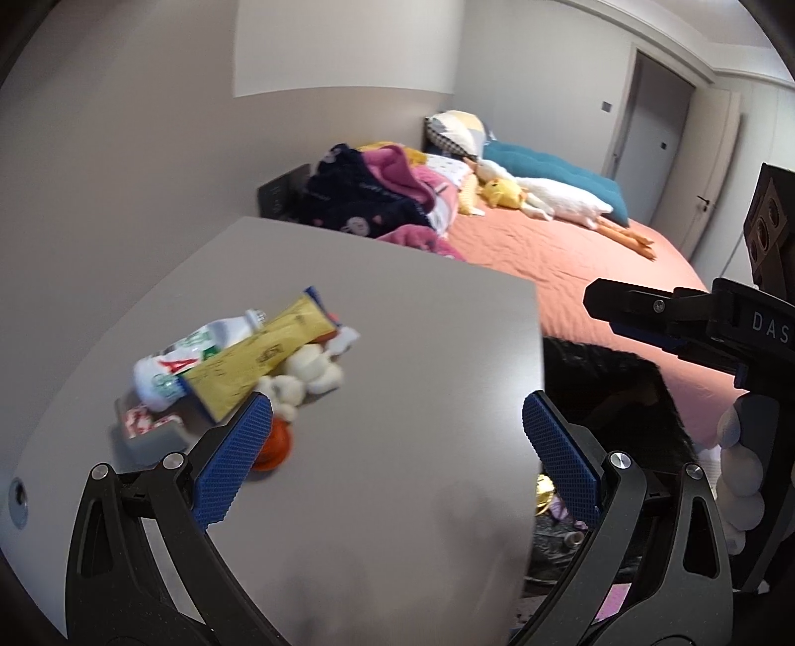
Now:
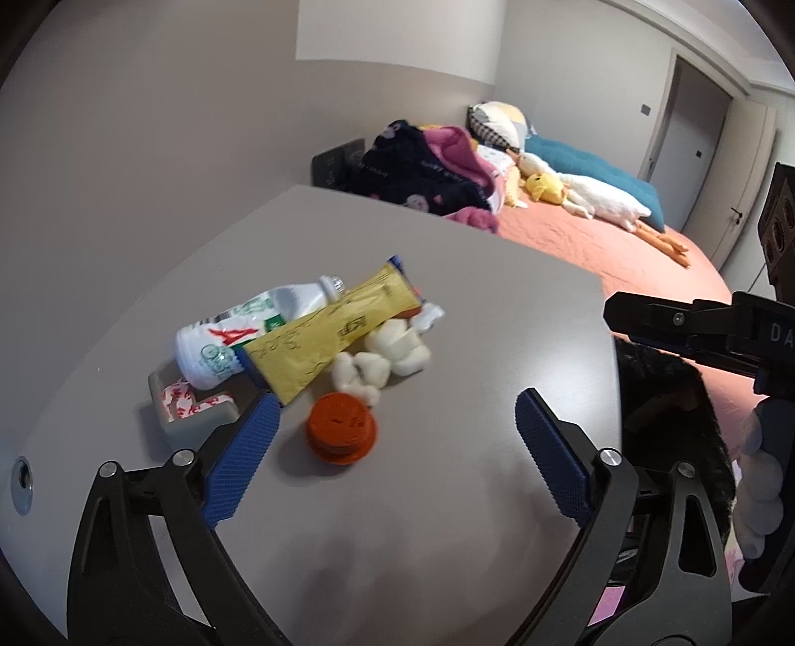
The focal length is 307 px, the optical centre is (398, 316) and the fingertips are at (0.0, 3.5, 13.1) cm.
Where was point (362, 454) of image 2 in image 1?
[279, 463]
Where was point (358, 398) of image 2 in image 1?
[276, 415]
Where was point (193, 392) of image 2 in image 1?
[150, 413]
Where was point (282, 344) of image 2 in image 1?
[213, 371]
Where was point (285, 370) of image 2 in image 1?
[216, 393]
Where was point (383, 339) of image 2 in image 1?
[297, 363]
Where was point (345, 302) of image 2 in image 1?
[262, 333]
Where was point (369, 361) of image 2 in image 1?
[285, 382]
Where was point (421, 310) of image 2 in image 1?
[337, 334]
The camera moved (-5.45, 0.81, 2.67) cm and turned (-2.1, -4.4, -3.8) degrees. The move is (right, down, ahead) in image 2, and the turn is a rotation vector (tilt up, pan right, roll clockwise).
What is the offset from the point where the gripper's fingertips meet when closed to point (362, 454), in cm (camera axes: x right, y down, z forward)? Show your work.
Same point in image 1: (279, 463)
Lens distortion: too large to triangulate
Depth ≈ 17.0 cm
Right of the camera ≈ -2.1 cm
Down from the camera ≈ 8.3 cm
From the fingertips = (right, down, depth) − fingertips = (-2.1, 8.3, 17.0) − (0.0, 3.5, 13.1) = (-2.1, 4.8, 3.9) cm
Is that point where the fingertips would close? no
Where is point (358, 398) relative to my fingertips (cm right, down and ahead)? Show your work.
Same point in image 1: (276, 415)
Lens distortion: too large to triangulate
Depth ≈ 17.7 cm
Right of the camera ≈ -2.3 cm
Down from the camera ≈ 4.9 cm
From the fingertips = (right, down, depth) − fingertips = (-2.3, 4.9, 17.7) − (0.0, 3.5, 13.1) = (-2.3, 1.4, 4.6) cm
Is that point where the fingertips would close? no
